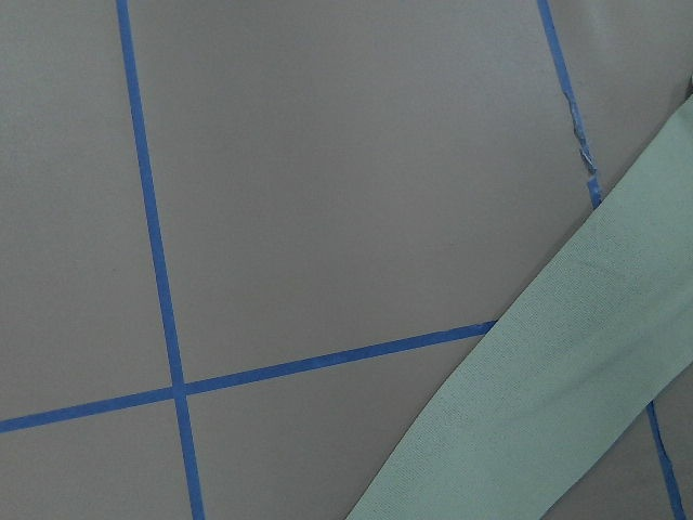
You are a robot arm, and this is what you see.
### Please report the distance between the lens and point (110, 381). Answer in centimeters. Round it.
Approximately 43 cm.

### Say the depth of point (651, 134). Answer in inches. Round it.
Approximately 19 in.

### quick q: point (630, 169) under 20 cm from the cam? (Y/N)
N.

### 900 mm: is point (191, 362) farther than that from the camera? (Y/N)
N.

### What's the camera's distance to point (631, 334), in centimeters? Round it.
Approximately 45 cm.

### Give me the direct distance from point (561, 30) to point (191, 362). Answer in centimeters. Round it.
Approximately 47 cm.

